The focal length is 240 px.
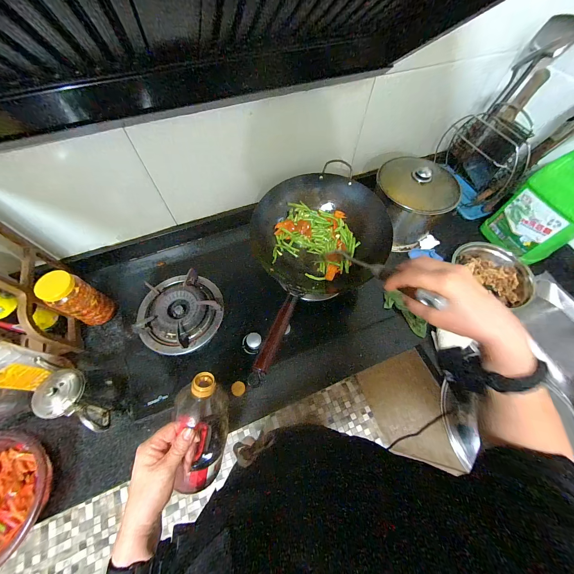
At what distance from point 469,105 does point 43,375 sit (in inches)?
54.73

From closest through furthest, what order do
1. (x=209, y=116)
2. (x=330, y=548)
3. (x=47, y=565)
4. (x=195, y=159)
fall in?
(x=330, y=548), (x=209, y=116), (x=195, y=159), (x=47, y=565)

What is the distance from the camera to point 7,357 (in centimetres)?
50.9

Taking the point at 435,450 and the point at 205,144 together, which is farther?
the point at 435,450

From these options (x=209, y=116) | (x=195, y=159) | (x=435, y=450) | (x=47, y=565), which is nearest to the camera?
(x=209, y=116)

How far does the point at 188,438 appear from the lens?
344 millimetres

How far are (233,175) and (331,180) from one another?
0.283m

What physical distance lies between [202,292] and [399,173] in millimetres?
638

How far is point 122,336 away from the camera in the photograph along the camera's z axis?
662 millimetres

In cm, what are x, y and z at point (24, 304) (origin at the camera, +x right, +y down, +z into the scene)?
(-56.1, 3.8, 52.2)

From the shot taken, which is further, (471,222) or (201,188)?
(471,222)

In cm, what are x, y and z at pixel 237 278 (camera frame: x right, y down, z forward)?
(-14.1, -2.5, 69.8)

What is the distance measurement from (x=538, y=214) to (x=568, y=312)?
32.8 centimetres

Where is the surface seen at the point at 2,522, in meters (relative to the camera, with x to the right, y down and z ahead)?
(-0.536, 0.443, 0.460)

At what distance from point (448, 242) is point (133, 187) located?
44.57 inches

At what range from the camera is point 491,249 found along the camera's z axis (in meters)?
0.711

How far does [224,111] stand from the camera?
0.578 metres

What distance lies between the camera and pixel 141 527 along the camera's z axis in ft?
0.983

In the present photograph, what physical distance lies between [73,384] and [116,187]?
645mm

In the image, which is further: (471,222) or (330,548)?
(471,222)

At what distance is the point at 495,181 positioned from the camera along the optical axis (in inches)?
30.79

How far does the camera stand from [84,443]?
1.761 feet

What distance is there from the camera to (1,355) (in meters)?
0.497
